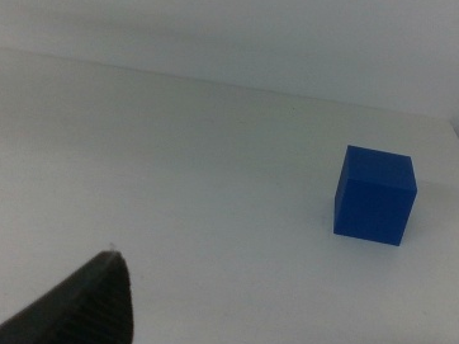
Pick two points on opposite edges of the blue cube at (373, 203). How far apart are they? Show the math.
Actual span ≈ 6.4 cm
Edge pixels: (367, 238), (384, 152)
Span in pixels = √((384 − 367)² + (238 − 152)²) = 88 px
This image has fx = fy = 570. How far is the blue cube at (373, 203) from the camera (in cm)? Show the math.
Depth = focal length × actual span ÷ span in pixels = 570 × 6.4 ÷ 88 = 41.5 cm
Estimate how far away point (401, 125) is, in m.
0.63
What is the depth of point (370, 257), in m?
0.42
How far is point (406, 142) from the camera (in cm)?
59.3
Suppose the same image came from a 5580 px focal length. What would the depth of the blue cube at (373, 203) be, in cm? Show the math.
Depth = focal length × actual span ÷ span in pixels = 5580 × 6.4 ÷ 88 = 405.8 cm
